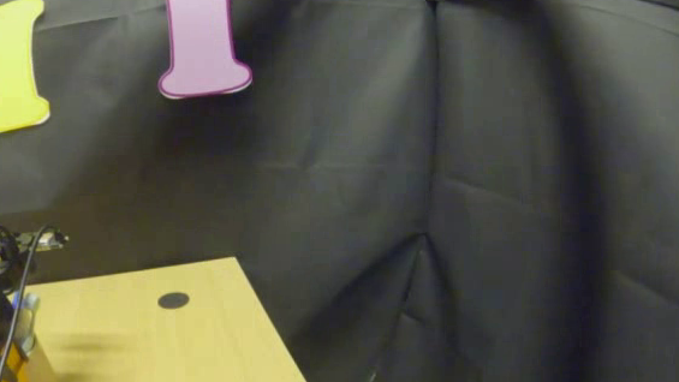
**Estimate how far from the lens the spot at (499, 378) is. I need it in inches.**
The camera is 23.3 in from the spot at (499, 378).

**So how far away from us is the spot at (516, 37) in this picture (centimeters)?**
Its depth is about 55.1 cm.

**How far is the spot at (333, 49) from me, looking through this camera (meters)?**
Its depth is about 0.702 m.

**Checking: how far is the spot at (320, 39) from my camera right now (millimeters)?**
About 688 mm.

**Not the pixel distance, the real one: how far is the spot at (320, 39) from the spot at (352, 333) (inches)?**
Straight line: 28.7 in.

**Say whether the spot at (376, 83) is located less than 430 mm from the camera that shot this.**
no

